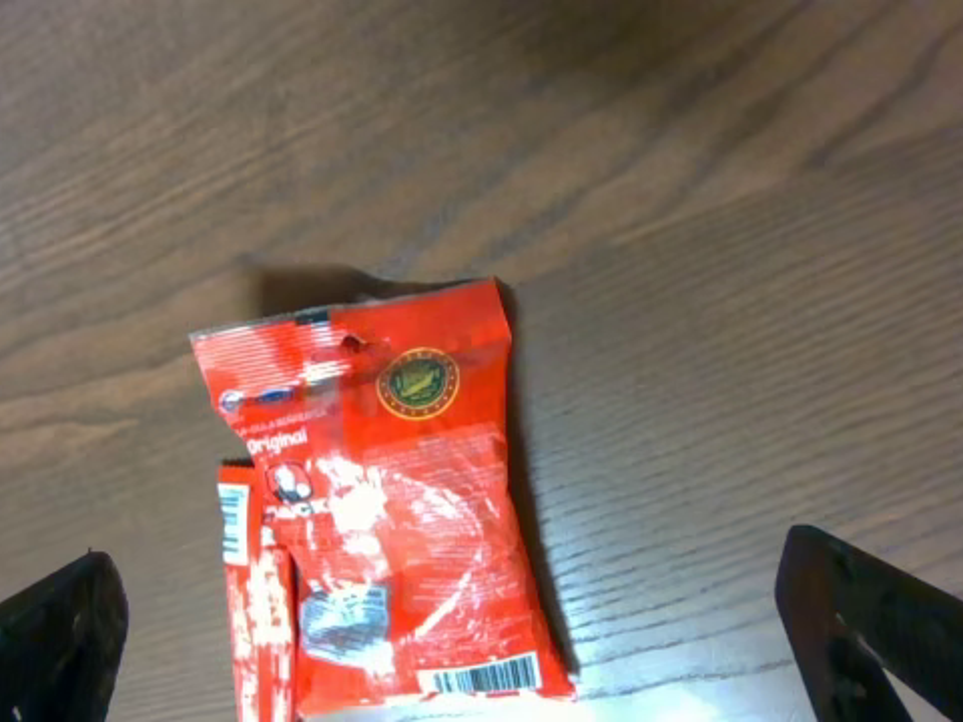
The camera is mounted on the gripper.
is the gripper right of the red pouch @ <259, 562>
Yes
How far forward, along the gripper's axis, is the red pouch @ <259, 562> from the tips of the jaws?
Roughly 5.4 in.
